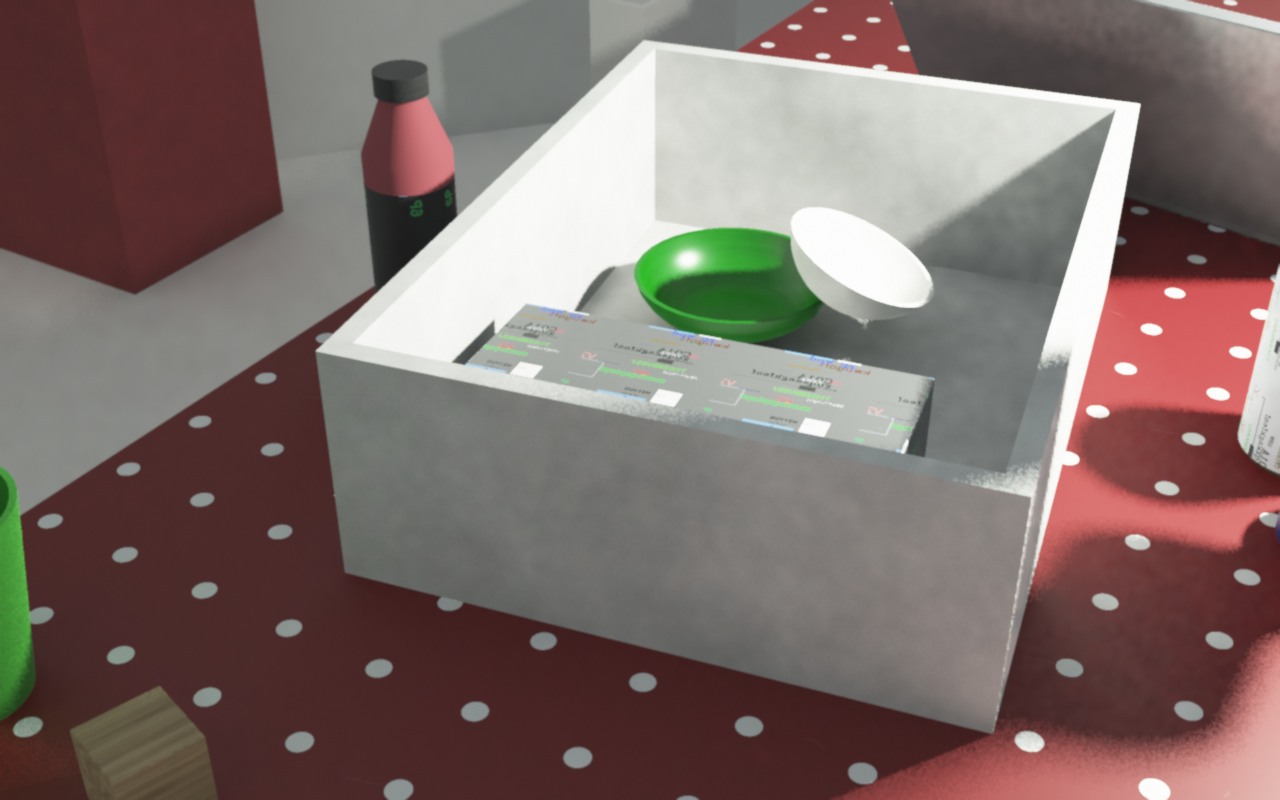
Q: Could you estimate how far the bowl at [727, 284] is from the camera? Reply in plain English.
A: I'd estimate 37in.
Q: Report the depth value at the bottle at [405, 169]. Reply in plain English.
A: About 33in from the camera.
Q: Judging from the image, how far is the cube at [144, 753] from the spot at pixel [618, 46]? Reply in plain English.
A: My estimate is 71in.
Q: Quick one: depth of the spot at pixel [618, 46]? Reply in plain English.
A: Around 89in.
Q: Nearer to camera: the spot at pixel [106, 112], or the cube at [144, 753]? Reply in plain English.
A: The cube at [144, 753] is nearer the lens.
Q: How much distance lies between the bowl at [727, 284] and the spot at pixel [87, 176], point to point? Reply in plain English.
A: Around 78in, point to point.
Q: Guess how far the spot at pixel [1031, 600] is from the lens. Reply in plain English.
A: The camera is 28in from the spot at pixel [1031, 600].
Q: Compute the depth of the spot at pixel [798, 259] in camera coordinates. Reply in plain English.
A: Approximately 34in.
